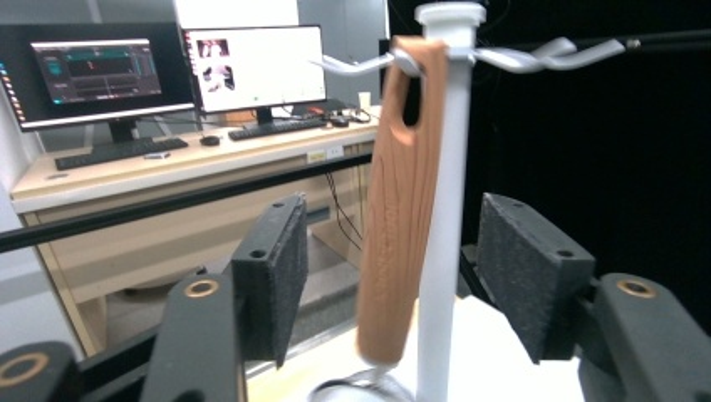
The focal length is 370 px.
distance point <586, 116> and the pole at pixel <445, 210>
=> 113 cm
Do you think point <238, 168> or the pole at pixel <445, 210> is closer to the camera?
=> the pole at pixel <445, 210>
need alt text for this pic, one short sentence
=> A robot gripper is open around a brown handle hanging from a white stand, with a desk behind it.
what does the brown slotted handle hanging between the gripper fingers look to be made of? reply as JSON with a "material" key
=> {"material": "wood"}
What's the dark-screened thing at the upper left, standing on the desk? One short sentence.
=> It's a computer monitor.
